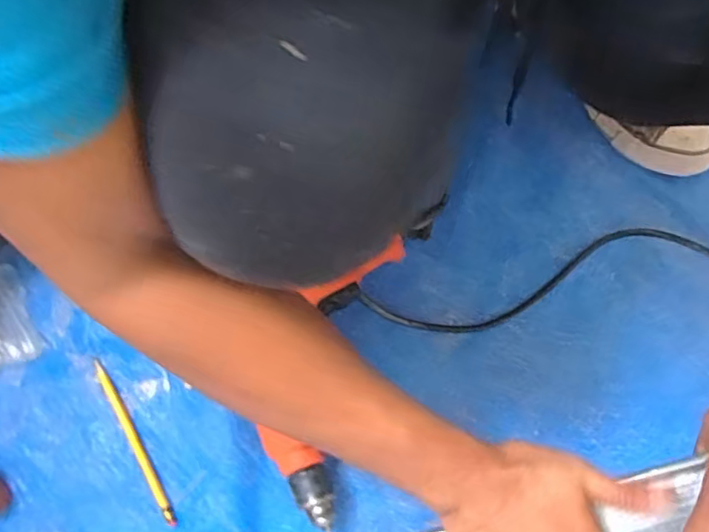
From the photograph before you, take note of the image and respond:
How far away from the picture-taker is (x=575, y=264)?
573 millimetres

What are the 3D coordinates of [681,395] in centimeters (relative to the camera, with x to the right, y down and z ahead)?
(31.2, 12.4, 53.1)

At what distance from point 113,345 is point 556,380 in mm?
416

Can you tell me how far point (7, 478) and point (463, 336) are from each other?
16.84 inches

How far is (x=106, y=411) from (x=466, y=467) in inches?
13.27

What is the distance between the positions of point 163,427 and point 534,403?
1.116 ft

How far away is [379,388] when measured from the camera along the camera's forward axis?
0.354m

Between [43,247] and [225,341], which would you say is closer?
[43,247]

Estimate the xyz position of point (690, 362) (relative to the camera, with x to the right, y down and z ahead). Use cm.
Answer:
(32.4, 9.4, 54.1)

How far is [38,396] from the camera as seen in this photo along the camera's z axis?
532 millimetres

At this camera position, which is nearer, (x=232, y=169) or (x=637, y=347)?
(x=232, y=169)

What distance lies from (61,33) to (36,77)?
0.016 metres

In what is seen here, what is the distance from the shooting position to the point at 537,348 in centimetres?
54.7

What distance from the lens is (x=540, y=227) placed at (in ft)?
1.916

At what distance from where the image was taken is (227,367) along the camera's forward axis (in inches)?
12.27

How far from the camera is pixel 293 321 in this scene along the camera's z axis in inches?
12.80

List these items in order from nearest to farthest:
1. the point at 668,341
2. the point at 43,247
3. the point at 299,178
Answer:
the point at 299,178 < the point at 43,247 < the point at 668,341

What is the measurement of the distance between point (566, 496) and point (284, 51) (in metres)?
0.333

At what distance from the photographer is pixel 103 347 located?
546 millimetres

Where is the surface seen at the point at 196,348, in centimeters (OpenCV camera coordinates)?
(-8.1, 4.4, 30.4)

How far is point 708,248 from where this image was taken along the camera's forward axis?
0.586 metres

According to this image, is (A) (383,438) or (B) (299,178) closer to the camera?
(B) (299,178)

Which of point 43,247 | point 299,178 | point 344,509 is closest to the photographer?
point 299,178
